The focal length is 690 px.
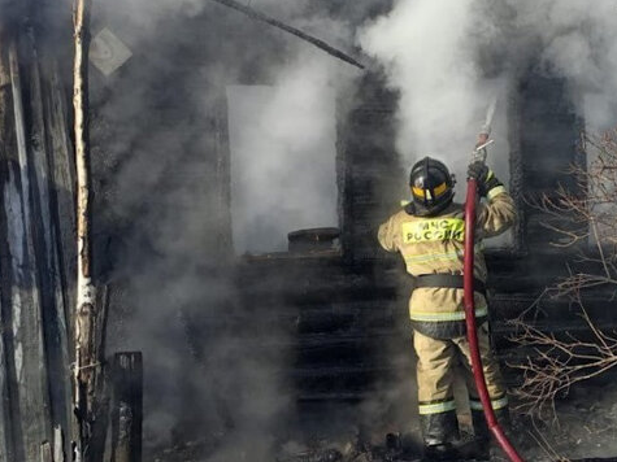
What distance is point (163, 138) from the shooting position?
4743mm

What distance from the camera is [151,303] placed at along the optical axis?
4760mm

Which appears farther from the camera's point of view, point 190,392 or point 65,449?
point 190,392

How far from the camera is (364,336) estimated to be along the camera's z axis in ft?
15.3

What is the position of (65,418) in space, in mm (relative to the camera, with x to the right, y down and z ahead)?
(-1320, 1067, 4268)

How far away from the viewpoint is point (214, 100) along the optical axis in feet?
15.4

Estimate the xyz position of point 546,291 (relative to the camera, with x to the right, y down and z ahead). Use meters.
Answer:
(1.66, 0.42, 4.56)

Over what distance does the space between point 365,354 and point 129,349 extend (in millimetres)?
1510

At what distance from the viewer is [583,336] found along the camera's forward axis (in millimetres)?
4570

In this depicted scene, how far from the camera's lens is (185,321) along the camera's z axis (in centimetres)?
473

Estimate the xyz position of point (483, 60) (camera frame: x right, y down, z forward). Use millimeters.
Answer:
(1197, -1161, 4524)

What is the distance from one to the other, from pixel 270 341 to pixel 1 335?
58.2 inches

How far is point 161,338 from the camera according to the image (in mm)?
4748

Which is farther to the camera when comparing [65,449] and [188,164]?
[188,164]

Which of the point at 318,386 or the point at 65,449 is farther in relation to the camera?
the point at 318,386

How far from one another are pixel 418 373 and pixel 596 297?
138 cm

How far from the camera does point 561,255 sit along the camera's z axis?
4.66 meters

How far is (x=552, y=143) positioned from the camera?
4653 millimetres

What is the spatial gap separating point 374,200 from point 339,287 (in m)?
0.64

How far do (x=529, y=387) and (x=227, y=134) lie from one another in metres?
2.65

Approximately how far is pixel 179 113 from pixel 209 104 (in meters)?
0.20
